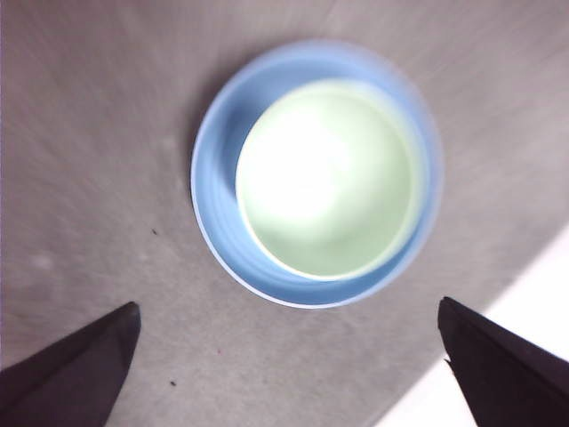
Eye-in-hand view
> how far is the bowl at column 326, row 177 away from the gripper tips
23.4 cm
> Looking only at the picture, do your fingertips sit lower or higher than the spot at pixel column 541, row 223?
Lower
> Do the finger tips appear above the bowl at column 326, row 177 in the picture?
No
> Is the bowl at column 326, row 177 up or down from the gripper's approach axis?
Down
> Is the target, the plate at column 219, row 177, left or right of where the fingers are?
Left
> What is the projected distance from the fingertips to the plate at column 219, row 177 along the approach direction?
20.9 cm
